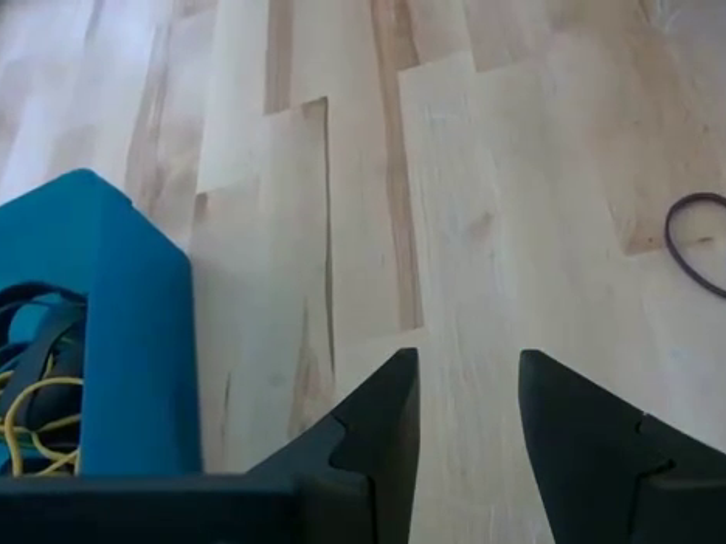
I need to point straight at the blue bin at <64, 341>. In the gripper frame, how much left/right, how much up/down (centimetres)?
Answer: 18.1 to the left, then 5.0 down
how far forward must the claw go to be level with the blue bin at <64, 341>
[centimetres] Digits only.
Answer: 11.4
